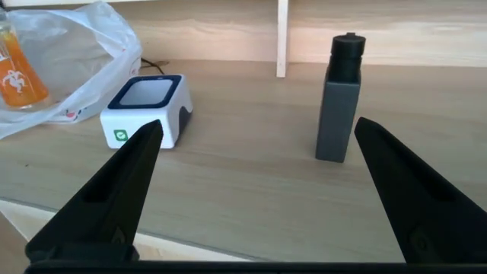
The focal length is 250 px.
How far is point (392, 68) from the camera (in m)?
0.52
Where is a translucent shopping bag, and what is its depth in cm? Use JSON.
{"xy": [84, 46], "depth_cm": 57.0}
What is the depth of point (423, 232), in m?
0.08
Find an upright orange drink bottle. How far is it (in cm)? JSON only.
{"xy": [15, 68], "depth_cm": 43.5}
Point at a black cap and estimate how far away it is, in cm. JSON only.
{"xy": [348, 46], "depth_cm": 23.6}
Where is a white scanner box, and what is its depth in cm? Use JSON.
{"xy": [147, 110], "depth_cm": 31.8}
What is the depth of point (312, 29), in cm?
54.0
